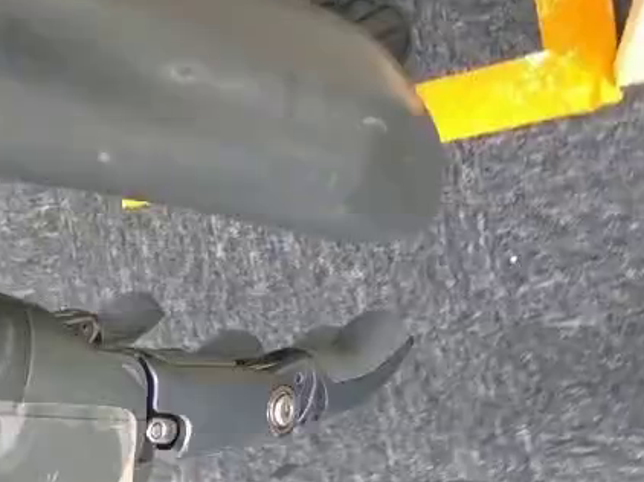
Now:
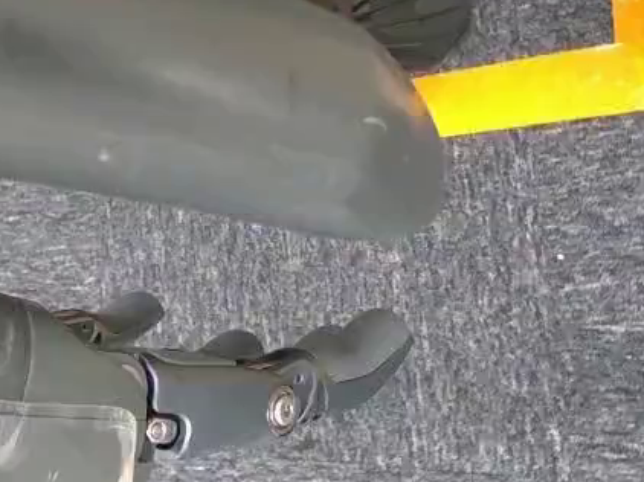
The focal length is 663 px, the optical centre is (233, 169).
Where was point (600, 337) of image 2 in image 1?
[558, 334]
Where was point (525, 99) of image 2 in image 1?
[467, 111]
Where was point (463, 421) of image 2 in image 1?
[435, 430]
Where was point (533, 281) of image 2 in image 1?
[490, 285]
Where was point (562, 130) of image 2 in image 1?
[504, 138]
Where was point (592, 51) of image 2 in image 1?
[524, 61]
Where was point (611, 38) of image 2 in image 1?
[539, 48]
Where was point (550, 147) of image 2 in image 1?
[494, 154]
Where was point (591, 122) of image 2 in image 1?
[530, 128]
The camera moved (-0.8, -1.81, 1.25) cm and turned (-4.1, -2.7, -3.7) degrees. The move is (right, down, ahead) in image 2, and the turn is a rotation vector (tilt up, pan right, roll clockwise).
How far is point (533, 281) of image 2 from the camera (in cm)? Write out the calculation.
Match in image 1: (490, 285)
Lens distortion: small
Corrected for the turn = (490, 285) rotated by (4.1, 2.7, 3.7) degrees = (517, 256)
Shift in y = 256 − 281 = -25 px
Pixels from centre = 256 − 169 = 87 px
Depth = (focal length × move down − pixels from centre × move ahead) ÷ shift = (663 × (-1.81) − 87 × 1.25) ÷ (-25) = (-1200.03 − 108.75) ÷ (-25) = -1308.78 ÷ (-25) = 52.4 cm
